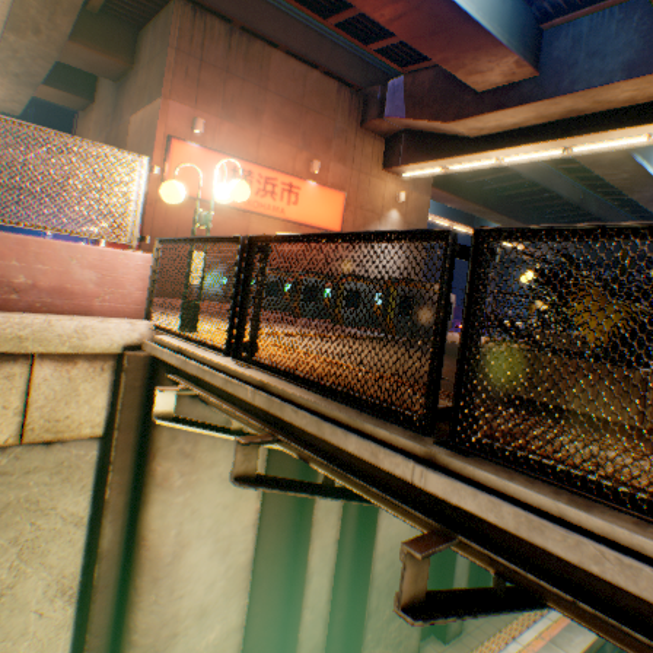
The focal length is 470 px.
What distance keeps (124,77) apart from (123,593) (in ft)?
56.5

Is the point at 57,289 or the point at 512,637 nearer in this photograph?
the point at 57,289

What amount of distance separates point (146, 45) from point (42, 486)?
1490 centimetres

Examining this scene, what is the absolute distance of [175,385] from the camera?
5.99 metres

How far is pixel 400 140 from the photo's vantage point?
1834cm

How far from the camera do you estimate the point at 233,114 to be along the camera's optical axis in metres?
15.1

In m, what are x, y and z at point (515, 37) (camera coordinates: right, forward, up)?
(5.01, 11.26, 7.69)

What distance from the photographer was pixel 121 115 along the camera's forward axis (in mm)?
17156

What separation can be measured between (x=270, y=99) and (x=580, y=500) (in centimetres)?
1643

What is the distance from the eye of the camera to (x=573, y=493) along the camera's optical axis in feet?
7.03

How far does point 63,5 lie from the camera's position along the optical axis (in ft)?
40.9

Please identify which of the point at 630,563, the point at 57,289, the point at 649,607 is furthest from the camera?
the point at 57,289

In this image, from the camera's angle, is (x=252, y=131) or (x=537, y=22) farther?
(x=252, y=131)

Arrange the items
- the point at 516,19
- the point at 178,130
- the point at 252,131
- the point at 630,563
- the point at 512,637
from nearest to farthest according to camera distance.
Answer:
the point at 630,563 < the point at 512,637 < the point at 516,19 < the point at 178,130 < the point at 252,131

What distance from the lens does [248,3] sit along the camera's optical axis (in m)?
14.9

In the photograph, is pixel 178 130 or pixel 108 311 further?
pixel 178 130

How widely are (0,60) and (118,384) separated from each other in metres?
15.3

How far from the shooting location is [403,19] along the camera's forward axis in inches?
424

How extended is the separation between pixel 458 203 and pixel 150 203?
825 inches

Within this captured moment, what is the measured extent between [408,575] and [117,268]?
526cm

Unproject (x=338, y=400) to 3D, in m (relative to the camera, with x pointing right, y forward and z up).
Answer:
(0.10, 3.23, -0.48)

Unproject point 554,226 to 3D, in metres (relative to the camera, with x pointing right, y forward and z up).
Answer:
(1.07, 2.04, 0.47)

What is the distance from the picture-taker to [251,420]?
4.34 meters
